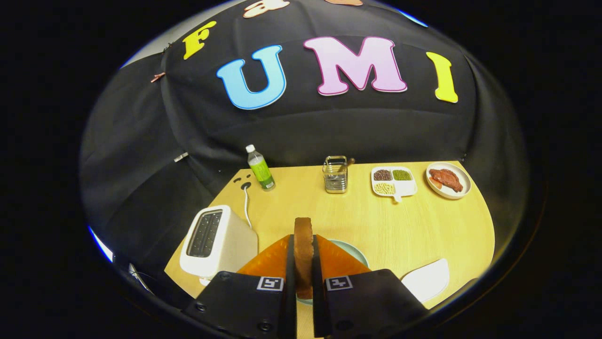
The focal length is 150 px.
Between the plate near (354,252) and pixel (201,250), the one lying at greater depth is the plate near (354,252).
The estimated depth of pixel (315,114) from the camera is 0.568m.
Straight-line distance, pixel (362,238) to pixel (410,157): 0.495m.
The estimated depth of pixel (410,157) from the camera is 0.584m.
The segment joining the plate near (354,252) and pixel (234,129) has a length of 0.768m.
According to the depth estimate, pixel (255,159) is 0.544m from the camera.
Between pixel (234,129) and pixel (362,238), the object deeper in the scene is pixel (234,129).
